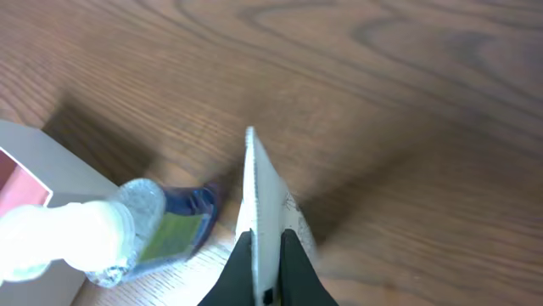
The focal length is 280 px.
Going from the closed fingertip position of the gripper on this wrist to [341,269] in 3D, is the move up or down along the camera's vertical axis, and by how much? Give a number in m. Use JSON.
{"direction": "down", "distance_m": 0.068}

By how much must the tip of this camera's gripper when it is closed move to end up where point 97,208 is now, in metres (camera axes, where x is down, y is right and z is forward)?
(-0.001, -0.103, 0.070)

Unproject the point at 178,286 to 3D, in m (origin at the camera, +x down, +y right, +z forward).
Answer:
(0.136, -0.092, 0.278)

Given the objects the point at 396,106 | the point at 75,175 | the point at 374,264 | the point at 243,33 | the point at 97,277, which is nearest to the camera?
the point at 97,277

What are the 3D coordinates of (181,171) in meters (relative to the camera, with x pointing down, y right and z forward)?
(0.021, -0.096, 0.304)

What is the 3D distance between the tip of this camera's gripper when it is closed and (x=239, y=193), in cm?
18.9

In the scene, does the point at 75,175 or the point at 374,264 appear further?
the point at 75,175

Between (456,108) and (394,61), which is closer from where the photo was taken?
(456,108)

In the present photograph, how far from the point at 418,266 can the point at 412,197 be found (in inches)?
2.23

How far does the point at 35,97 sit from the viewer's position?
1.272ft

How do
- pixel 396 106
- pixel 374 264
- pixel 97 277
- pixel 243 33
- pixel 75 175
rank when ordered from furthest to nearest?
pixel 243 33 > pixel 75 175 > pixel 396 106 > pixel 374 264 > pixel 97 277

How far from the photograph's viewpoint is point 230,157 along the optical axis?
0.292 meters

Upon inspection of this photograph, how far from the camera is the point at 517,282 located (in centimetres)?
20.8

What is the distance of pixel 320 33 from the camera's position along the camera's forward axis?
0.293 meters

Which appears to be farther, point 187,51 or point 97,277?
point 187,51

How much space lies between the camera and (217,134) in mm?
301

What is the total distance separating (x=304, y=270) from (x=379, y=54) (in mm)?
260

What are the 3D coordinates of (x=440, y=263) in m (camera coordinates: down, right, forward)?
(0.092, 0.141, 0.223)

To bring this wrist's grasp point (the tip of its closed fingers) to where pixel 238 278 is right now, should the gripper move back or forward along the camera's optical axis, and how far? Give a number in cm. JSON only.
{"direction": "back", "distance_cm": 2.8}

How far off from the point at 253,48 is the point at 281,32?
0.117 feet

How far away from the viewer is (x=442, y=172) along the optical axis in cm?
23.7

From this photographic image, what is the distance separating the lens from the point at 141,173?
317mm

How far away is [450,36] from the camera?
0.258 metres

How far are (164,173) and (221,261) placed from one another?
0.378ft

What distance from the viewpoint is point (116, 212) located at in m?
0.175

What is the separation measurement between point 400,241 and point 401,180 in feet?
0.172

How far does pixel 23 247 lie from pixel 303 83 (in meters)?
0.248
